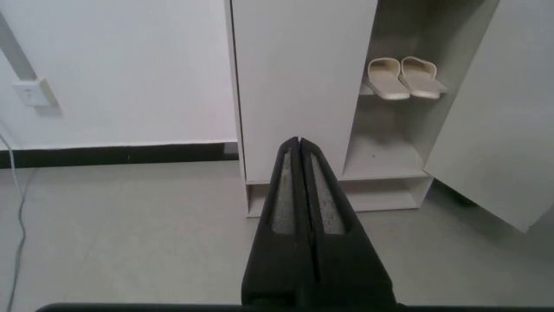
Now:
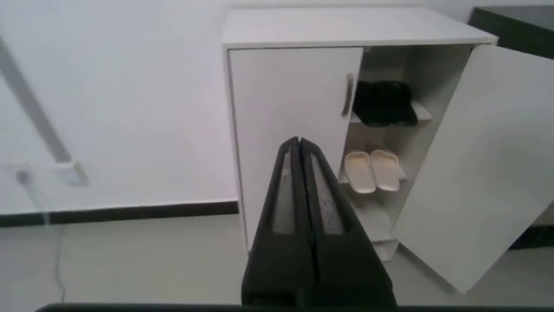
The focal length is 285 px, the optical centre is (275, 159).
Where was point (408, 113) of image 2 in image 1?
out of view
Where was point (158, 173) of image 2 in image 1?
[142, 101]
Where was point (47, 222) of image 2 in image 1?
[12, 164]
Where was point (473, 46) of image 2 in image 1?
out of view
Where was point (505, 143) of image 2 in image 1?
out of view
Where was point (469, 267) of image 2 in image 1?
[539, 190]
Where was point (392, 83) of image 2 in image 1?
out of view
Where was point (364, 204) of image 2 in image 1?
[387, 140]
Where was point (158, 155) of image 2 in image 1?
[141, 74]
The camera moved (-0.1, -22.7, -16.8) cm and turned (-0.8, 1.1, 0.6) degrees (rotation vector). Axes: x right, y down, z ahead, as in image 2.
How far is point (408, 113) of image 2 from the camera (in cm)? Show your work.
In image 1: out of view, so can't triangulate
Depth ~ 68.2 cm
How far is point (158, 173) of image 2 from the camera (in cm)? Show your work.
In image 1: (142, 101)
Lens distortion: small
Corrected for the turn = (142, 101) rotated by (0.8, -1.1, -0.6) degrees = (134, 98)
Shift in y = 98 - 173 = -75 px
Pixels from centre = 98 - 159 = -61 px
Depth = (focal length * move down - pixels from centre * move ahead) / shift = (285 * (-22.7) - (-61) * (-16.8)) / (-75) = (-6469.5 - 1024.8) / (-75) = -7494.3 / (-75) = 99.9 cm
